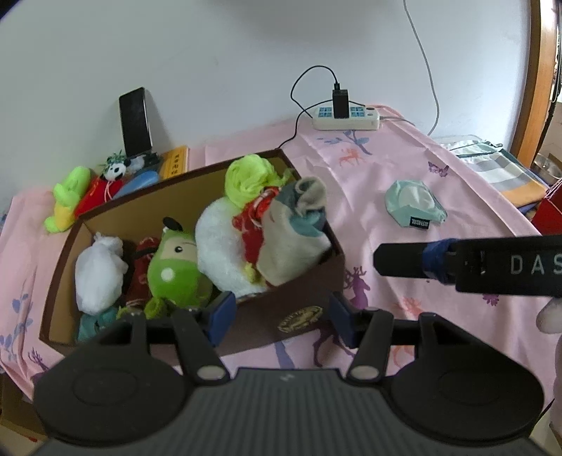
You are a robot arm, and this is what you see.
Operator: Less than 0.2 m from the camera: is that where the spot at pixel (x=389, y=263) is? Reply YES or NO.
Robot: YES
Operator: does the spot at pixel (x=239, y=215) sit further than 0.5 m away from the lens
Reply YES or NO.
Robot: NO
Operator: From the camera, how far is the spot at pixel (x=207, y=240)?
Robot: ~0.263 m
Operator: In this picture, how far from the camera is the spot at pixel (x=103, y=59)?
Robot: ~0.389 m
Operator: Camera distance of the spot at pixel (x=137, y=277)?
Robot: ~0.267 m
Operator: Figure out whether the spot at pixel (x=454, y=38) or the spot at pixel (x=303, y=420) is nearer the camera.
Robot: the spot at pixel (x=303, y=420)
